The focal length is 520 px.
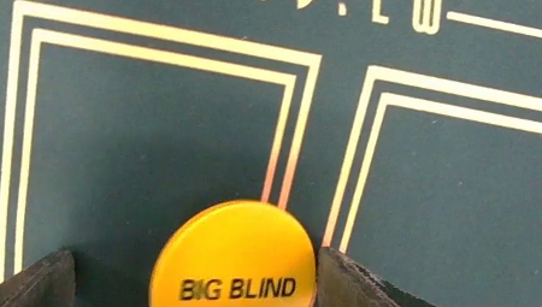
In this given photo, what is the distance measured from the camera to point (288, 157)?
0.471 ft

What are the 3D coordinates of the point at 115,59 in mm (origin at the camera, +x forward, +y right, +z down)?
(132, -40, -24)

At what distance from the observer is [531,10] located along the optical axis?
14.4 centimetres

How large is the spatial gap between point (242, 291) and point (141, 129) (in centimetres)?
5.3

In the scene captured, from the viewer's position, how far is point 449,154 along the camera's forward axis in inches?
5.90

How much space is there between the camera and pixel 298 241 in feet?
0.48

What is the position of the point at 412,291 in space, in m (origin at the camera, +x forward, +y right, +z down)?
(0.158, 0.041, 0.041)

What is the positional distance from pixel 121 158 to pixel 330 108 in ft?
0.19

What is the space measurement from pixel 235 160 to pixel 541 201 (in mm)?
87

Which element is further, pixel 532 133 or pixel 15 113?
pixel 532 133

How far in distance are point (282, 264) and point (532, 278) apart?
7.5cm

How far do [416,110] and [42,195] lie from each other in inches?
4.06

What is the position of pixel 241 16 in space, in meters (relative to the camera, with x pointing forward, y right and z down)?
(0.134, -0.008, -0.034)

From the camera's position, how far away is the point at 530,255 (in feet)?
0.53

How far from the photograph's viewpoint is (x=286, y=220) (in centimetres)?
14.3

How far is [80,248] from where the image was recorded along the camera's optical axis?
0.14m

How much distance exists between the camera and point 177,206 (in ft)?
0.47

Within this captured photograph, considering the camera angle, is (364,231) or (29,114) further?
(364,231)

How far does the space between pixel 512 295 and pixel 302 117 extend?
0.277 ft

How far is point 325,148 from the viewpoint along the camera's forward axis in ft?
0.47
